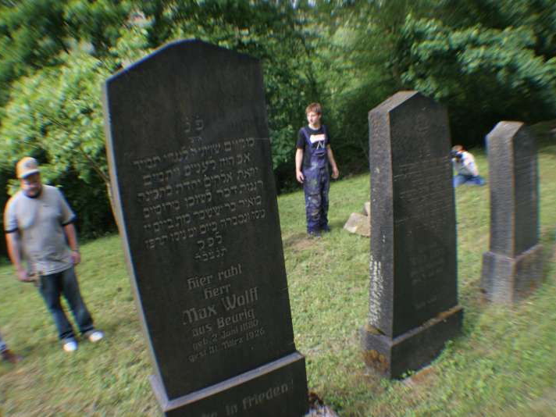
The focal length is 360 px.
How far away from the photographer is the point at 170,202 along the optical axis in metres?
2.03

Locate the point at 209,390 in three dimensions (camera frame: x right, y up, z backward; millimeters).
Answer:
(-433, -1154, -2263)

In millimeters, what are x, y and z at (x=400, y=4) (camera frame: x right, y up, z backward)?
(4029, 6693, -11677)

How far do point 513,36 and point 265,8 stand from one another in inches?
289

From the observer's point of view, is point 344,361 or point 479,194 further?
point 479,194

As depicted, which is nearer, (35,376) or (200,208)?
(200,208)

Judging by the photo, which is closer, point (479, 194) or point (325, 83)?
point (479, 194)

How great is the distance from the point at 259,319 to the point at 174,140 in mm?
1275

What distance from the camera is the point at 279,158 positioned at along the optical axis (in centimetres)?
1255

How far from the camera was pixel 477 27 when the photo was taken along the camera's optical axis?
32.6ft

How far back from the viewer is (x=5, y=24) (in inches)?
350

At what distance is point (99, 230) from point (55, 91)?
5.55 m

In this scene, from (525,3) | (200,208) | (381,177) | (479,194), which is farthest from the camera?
(525,3)

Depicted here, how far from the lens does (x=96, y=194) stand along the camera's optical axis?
427 inches

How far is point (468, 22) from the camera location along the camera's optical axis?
35.3ft

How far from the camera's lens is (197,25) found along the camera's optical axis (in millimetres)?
10327

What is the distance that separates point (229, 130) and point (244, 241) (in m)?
0.69

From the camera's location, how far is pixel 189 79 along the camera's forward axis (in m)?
1.96

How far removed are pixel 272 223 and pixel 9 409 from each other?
304 centimetres

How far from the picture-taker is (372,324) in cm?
316

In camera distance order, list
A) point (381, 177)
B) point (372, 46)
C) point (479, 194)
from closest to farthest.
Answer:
point (381, 177)
point (479, 194)
point (372, 46)

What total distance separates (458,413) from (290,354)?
4.29 ft

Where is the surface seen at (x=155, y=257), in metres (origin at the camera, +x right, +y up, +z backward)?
(-0.70, -0.28, -2.04)
